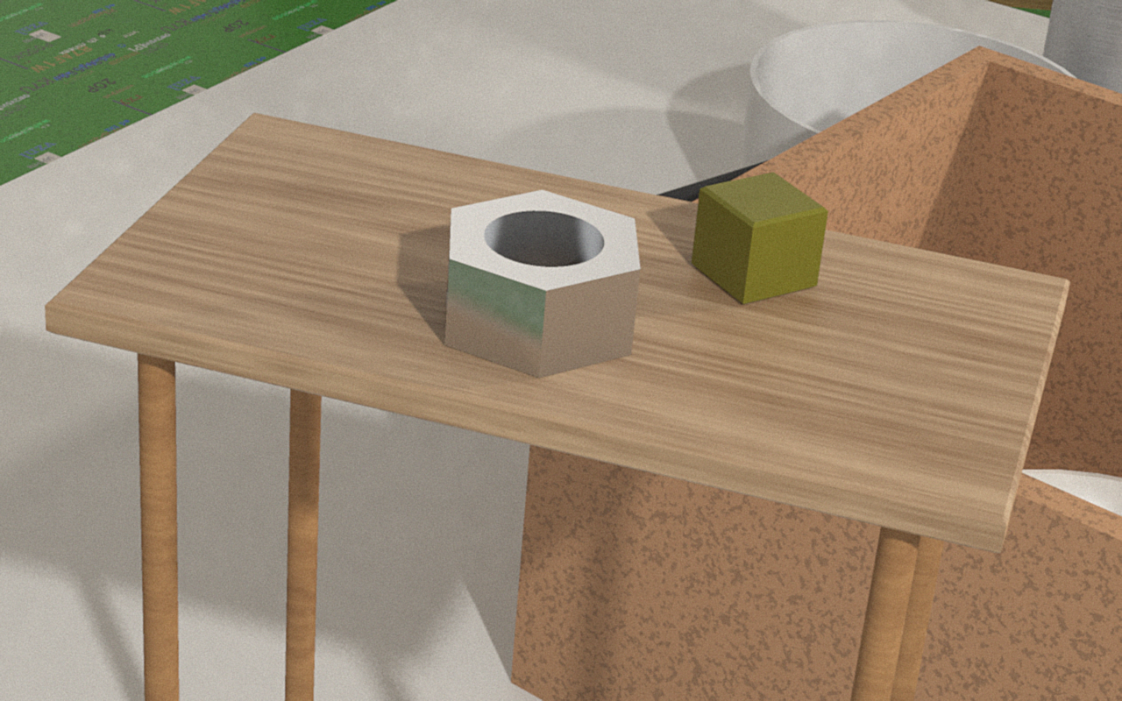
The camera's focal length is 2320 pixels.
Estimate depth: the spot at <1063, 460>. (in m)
Approx. 1.021 m
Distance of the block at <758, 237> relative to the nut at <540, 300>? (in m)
Approx. 0.058 m
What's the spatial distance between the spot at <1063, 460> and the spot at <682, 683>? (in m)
Approx. 0.288 m
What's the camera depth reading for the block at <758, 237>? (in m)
Approx. 0.491 m
